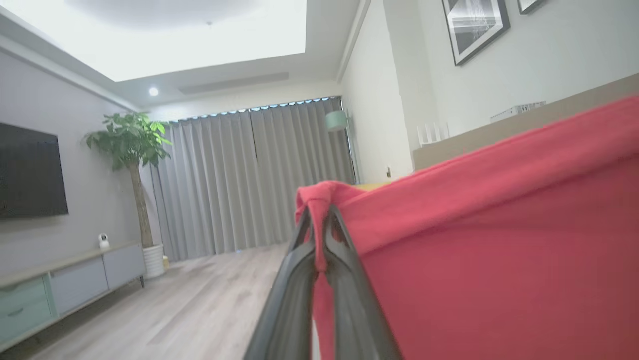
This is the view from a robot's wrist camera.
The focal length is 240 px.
Q: What's the distance from my viewpoint to point (142, 187) in metres? Number only.
A: 2.94
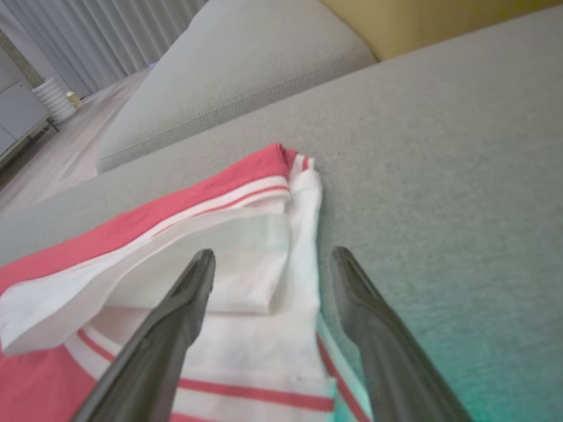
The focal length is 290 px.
Q: What's the distance from my viewpoint to point (464, 17) in metres? Number only.
A: 0.37
